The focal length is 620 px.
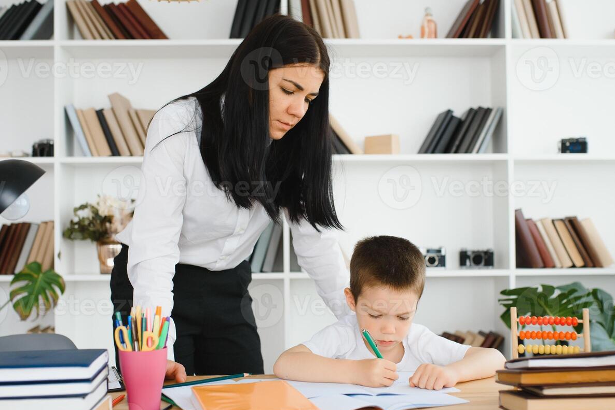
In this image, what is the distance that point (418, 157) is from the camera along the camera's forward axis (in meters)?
2.87

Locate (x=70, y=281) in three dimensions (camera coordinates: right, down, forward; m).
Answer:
(-1.16, 0.38, 3.01)

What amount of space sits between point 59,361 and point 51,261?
7.25ft

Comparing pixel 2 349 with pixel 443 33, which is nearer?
pixel 2 349

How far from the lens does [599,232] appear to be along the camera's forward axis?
3221mm

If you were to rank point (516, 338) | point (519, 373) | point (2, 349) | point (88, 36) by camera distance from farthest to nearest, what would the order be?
point (88, 36) > point (2, 349) > point (516, 338) > point (519, 373)

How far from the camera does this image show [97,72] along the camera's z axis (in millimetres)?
3114

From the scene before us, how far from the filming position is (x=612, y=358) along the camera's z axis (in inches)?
35.0

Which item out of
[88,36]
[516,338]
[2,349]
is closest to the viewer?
[516,338]

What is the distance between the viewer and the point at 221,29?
10.3 ft

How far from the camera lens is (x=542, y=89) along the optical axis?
3228 mm

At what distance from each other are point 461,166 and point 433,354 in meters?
1.97

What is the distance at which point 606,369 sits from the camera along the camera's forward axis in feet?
2.90

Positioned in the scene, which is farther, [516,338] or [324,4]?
[324,4]

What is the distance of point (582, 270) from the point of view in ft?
9.56

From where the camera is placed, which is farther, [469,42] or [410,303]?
[469,42]

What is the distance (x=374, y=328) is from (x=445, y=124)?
6.14 ft

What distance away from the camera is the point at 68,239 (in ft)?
9.44

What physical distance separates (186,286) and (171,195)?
333mm

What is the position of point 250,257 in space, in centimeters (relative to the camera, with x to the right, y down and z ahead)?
(-27, 25, 290)

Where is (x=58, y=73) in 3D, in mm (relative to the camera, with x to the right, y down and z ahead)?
(-1166, -616, 2872)

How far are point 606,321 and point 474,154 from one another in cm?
91

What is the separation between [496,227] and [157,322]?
2458 mm
